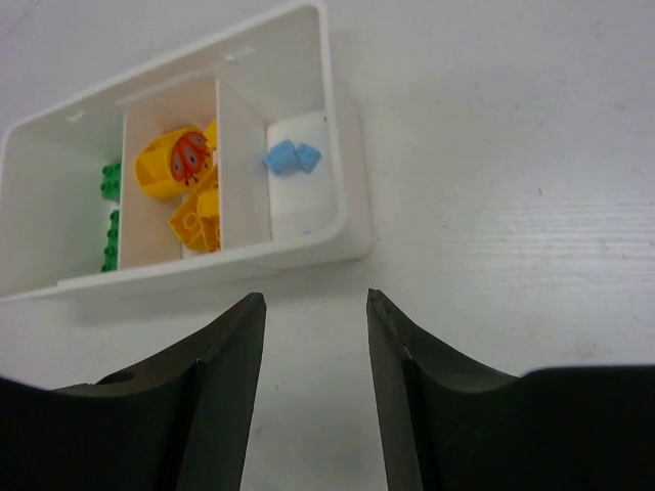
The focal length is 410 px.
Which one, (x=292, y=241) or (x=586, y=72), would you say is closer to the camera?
(x=292, y=241)

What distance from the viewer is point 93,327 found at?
1.205 feet

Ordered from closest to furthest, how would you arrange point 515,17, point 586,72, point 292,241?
point 292,241, point 586,72, point 515,17

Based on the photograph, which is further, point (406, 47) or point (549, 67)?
point (406, 47)

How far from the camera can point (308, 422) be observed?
0.27 m

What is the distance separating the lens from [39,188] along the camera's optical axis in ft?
1.08

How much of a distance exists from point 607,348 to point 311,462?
19.3 cm

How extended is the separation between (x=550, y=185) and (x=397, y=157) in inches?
3.89

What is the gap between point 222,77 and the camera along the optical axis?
10.65 inches

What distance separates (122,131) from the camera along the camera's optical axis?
32.3 cm

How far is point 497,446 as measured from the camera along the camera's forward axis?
43mm

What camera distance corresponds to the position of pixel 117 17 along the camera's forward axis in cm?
43.9

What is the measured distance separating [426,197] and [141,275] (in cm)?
18.4

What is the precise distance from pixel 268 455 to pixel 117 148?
0.28 meters

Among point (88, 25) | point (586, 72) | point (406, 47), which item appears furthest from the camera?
point (88, 25)

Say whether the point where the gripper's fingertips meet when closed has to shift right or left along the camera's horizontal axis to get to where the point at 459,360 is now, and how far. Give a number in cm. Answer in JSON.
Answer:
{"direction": "right", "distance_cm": 3.2}

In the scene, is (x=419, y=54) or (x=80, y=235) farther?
(x=80, y=235)

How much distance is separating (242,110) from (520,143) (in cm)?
19.1

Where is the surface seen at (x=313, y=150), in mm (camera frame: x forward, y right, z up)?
(295, -12, 71)

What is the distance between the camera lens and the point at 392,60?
300mm

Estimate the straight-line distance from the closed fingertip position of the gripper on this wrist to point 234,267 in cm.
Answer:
10.3

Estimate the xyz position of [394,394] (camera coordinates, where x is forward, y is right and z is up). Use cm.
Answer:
(9.1, 1.5, -3.3)

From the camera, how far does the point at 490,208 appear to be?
25.4cm

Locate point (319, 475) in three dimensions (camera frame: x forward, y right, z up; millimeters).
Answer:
(265, -6, -150)

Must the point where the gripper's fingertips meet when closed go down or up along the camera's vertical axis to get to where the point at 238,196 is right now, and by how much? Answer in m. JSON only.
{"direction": "up", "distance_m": 0.053}

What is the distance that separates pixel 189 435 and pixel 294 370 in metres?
0.22

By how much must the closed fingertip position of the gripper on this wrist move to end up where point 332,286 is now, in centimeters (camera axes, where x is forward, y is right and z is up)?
(13.6, 0.7, -0.8)
